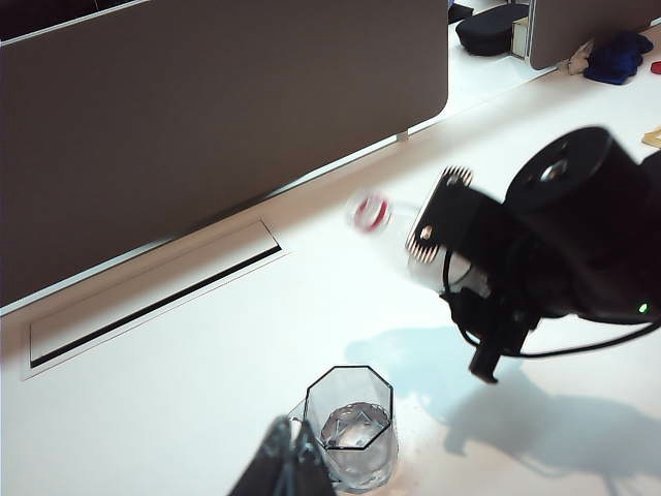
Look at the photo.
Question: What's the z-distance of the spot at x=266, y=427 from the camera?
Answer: Depth: 51.9 centimetres.

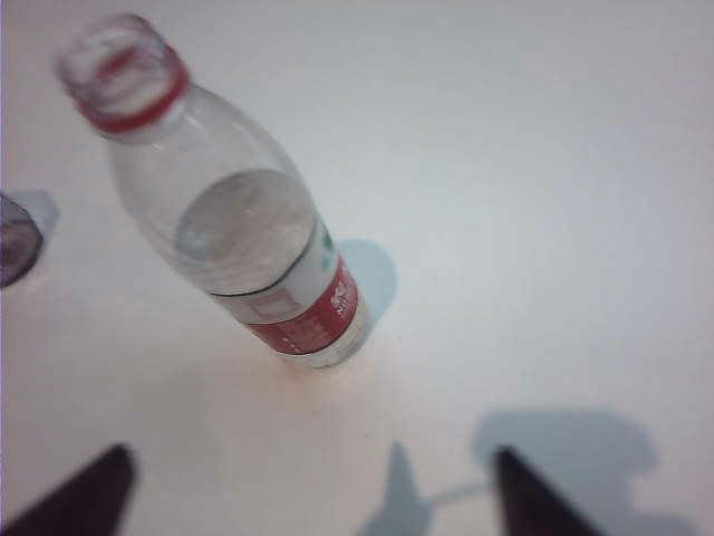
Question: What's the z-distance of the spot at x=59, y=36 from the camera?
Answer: Depth: 54.2 centimetres.

